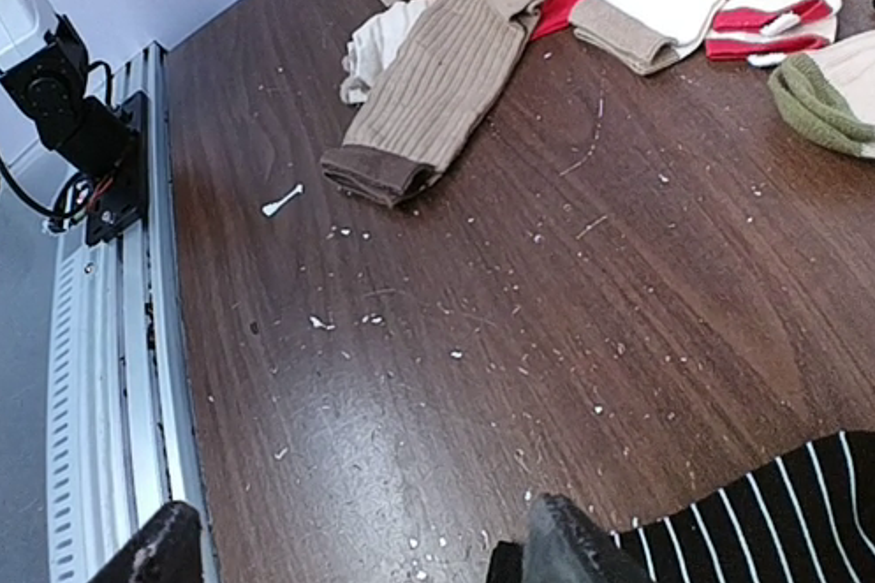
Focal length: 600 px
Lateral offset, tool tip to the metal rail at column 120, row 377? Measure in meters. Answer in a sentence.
Lining my fingers up with the metal rail at column 120, row 377 takes a sideways move of 0.160 m to the left.
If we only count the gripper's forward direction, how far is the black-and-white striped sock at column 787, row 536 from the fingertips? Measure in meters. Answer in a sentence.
For the fingertips to be even with the black-and-white striped sock at column 787, row 536, the arm must advance 0.030 m.
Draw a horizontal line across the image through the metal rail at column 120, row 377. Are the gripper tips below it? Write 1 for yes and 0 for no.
1.
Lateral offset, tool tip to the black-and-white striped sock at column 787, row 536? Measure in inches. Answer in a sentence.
For the fingers to line up with the black-and-white striped sock at column 787, row 536, the hand should shift 5.9 in to the right.
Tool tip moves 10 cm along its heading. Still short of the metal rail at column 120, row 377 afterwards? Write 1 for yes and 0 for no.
1
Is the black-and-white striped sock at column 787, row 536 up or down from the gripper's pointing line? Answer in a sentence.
For pointing at the black-and-white striped sock at column 787, row 536, the required vertical shift in the end effector's frame is down.
